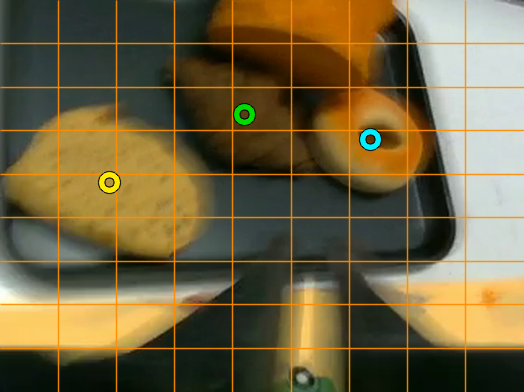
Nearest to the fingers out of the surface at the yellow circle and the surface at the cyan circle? The surface at the yellow circle
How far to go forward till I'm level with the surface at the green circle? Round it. 22 centimeters
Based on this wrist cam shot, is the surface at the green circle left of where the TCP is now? Yes
